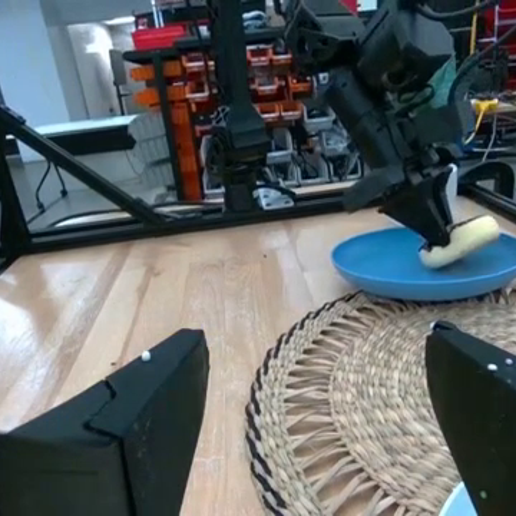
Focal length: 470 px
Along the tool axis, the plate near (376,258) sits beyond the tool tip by 402 millimetres.
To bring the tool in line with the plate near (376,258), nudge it right.
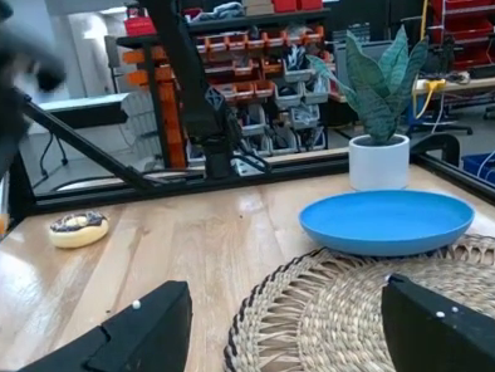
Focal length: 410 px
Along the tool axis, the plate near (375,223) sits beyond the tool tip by 387 millimetres.
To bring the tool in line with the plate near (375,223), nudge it right.
